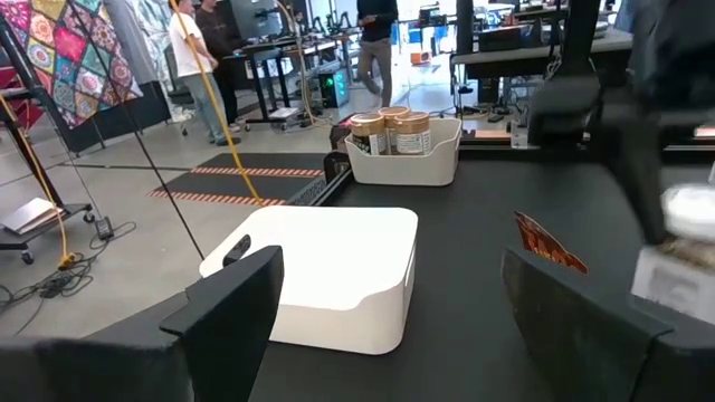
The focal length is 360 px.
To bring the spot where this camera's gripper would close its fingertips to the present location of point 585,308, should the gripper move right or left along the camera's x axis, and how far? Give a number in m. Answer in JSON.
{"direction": "right", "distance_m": 0.036}

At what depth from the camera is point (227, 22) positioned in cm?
383.7

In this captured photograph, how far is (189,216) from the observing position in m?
2.518

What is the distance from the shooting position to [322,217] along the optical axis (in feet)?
1.346

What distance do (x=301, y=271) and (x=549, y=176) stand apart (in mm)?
445

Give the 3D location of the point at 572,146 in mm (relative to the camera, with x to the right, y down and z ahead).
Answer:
(384, -105, 652)

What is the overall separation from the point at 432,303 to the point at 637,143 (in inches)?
9.15

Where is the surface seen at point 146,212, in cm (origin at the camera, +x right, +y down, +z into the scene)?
(-161.4, 6.2, 271.8)

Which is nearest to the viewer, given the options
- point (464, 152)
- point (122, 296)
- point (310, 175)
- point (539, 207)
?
point (539, 207)

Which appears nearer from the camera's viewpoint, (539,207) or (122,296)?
(539,207)

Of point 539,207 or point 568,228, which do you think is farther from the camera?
point 539,207

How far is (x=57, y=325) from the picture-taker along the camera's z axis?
1.700 meters

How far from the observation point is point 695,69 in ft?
0.681

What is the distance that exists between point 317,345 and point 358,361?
0.132ft

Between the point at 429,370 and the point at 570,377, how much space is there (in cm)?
25.1

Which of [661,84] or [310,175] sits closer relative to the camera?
[661,84]

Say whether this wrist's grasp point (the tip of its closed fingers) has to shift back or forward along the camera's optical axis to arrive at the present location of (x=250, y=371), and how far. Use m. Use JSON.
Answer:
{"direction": "back", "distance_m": 0.025}

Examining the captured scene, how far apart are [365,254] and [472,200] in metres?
0.245

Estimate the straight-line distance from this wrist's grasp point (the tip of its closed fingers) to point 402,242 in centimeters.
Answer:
23.6

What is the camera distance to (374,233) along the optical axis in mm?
393

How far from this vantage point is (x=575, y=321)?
0.076m

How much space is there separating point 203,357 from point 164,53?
6.011 m

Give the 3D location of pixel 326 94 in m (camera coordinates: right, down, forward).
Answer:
(-0.438, -1.431, 4.702)

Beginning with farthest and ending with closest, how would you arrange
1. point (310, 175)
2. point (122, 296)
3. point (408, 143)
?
point (310, 175) > point (122, 296) > point (408, 143)

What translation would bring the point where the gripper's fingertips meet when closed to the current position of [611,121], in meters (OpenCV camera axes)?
(0.142, -0.070, 0.108)

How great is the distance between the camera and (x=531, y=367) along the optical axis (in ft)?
0.973

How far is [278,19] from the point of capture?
4303 mm
